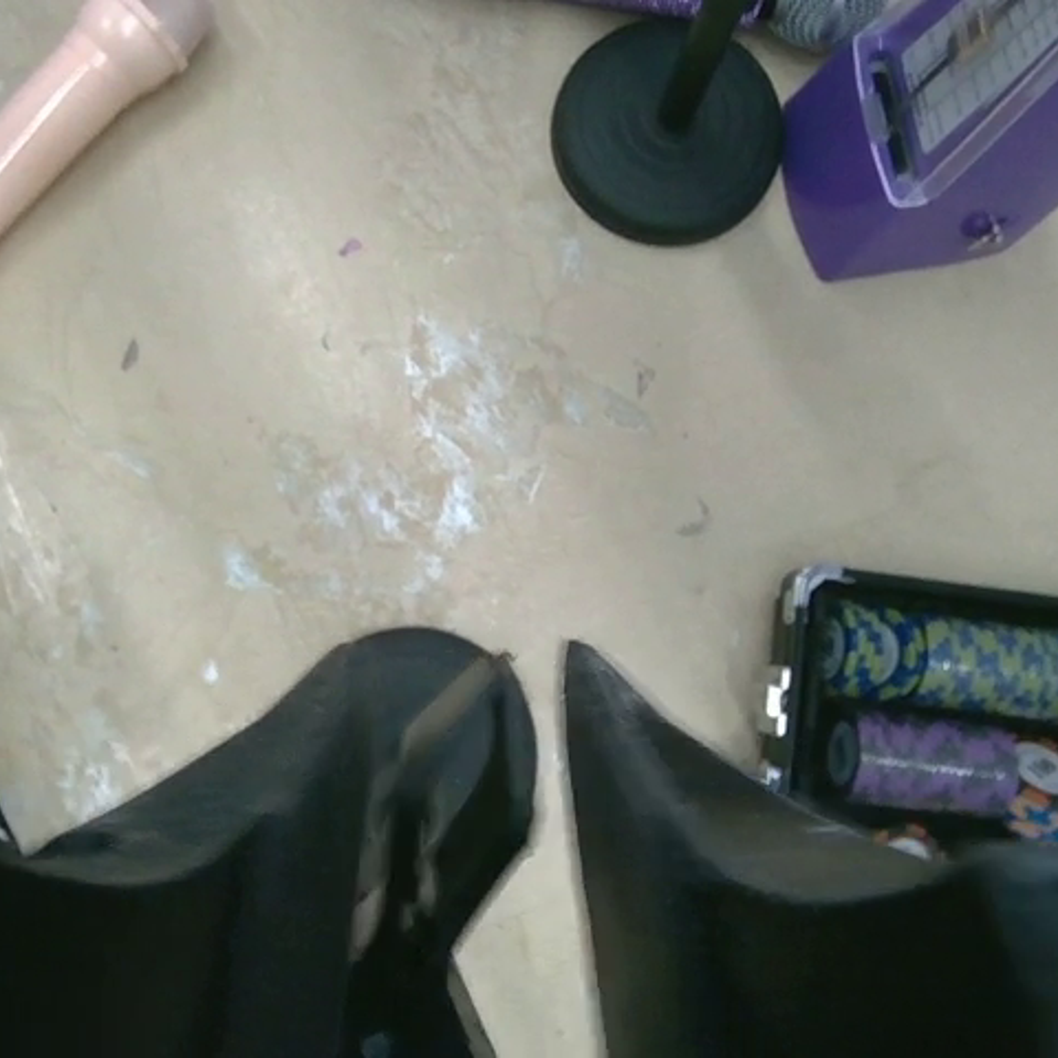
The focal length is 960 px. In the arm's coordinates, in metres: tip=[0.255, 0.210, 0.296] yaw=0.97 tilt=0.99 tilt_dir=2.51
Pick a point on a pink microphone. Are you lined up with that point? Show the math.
Pink microphone: at (128, 45)
Spot straight below the gripper: (438, 715)
Error right in the picture ≈ -0.137 m
Error up in the picture ≈ 0.285 m
Picture right, in the arm's axes = (cos(yaw), sin(yaw)) = (cos(0.97), sin(0.97)) = (0.565, 0.825)
Picture up, in the arm's axes = (-sin(yaw), cos(yaw)) = (-0.825, 0.565)
Move = error right × picture right + error up × picture up = -0.137 × (0.565, 0.825) + 0.285 × (-0.825, 0.565) = (-0.313, 0.048) m
Target = tip + move = (0.255, 0.210) + (-0.313, 0.048) = (-0.058, 0.258) m
Length of the move = √((-0.313)² + 0.048²) = 0.317 m
Lined up (within 0.02 m)? 0.317 ≥ 0.02, so no
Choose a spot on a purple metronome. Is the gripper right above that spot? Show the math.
Purple metronome: at (959, 115)
Spot straight below the gripper: (438, 715)
Error right in the picture ≈ 0.195 m
Error up in the picture ≈ 0.225 m
Picture right, in the arm's axes = (cos(yaw), sin(yaw)) = (cos(0.97), sin(0.97)) = (0.565, 0.825)
Picture up, in the arm's axes = (-sin(yaw), cos(yaw)) = (-0.825, 0.565)
Move = error right × picture right + error up × picture up = 0.195 × (0.565, 0.825) + 0.225 × (-0.825, 0.565) = (-0.075, 0.288) m
Target = tip + move = (0.255, 0.210) + (-0.075, 0.288) = (0.180, 0.498) m
Length of the move = √((-0.075)² + 0.288²) = 0.298 m
Lined up (within 0.02 m)? 0.298 ≥ 0.02, so no
